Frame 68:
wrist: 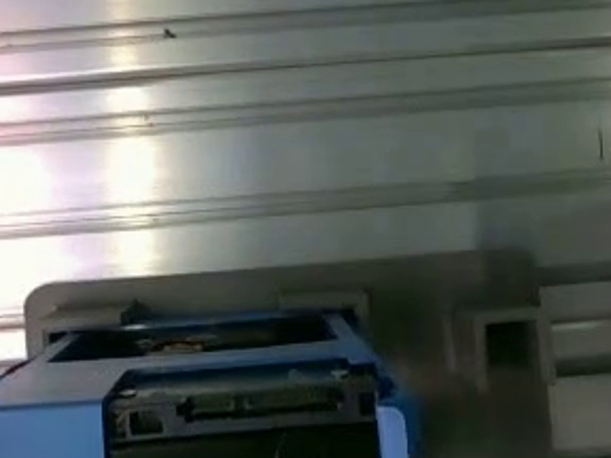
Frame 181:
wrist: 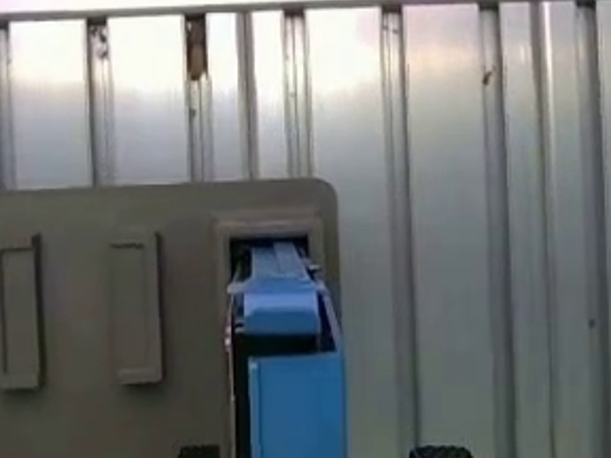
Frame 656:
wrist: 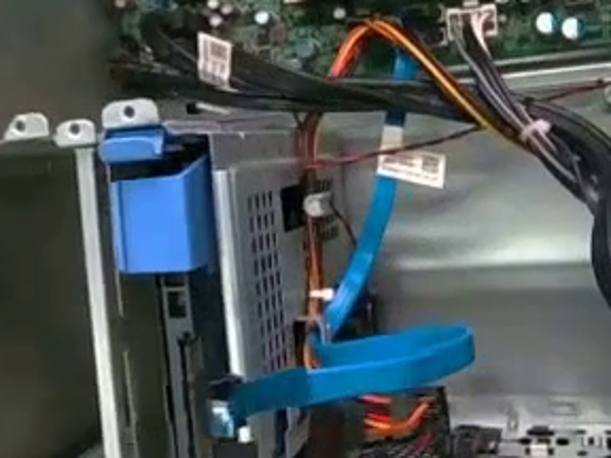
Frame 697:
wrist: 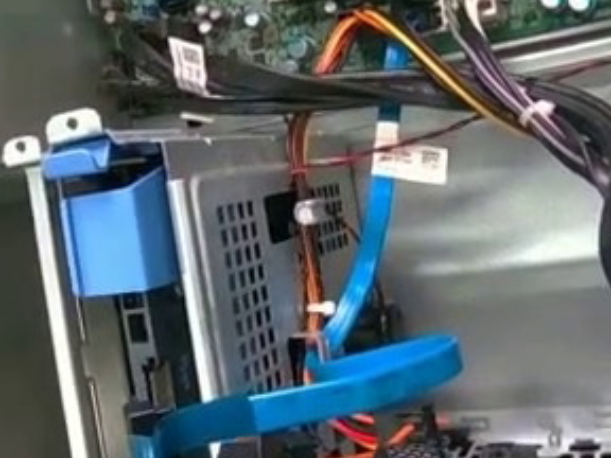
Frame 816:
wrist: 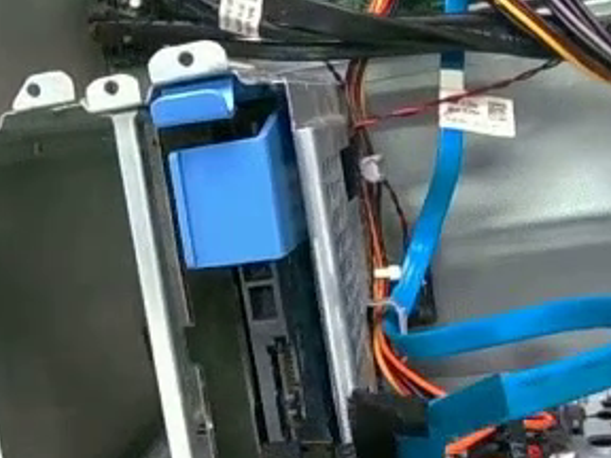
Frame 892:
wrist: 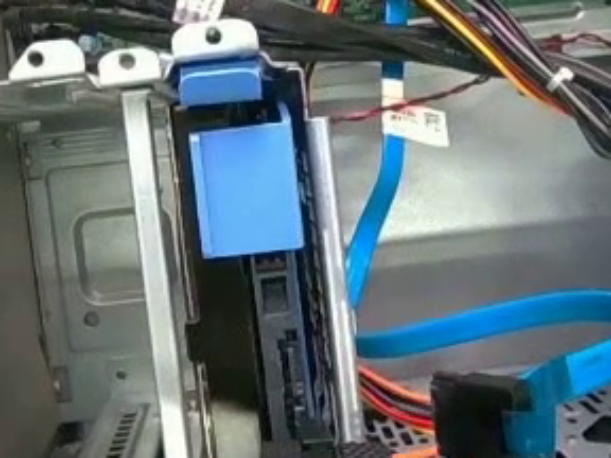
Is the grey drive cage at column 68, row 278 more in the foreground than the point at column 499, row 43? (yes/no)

no

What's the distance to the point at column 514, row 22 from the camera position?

26.3 cm

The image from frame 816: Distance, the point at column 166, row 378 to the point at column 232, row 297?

2.4 cm

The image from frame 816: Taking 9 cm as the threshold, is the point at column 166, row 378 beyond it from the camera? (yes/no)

yes

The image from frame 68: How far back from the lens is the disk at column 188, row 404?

21.2 cm

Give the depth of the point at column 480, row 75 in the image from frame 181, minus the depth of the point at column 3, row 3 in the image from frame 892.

6.3 cm

